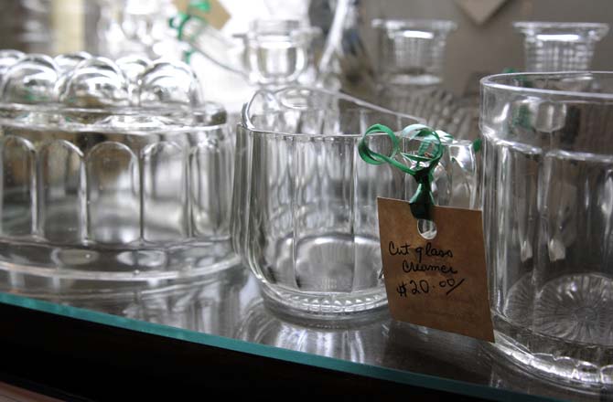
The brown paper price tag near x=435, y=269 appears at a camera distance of 0.405 m.
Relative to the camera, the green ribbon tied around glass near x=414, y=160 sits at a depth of 0.407 m.
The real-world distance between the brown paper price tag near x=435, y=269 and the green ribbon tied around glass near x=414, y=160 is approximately 0.040 m.
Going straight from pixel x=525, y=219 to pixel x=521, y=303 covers 0.031 m.
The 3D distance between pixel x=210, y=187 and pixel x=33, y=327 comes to 0.100 m.
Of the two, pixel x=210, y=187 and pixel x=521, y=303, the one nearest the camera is pixel x=521, y=303.
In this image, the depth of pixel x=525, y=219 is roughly 0.396 m.
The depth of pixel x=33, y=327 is 0.459 m.
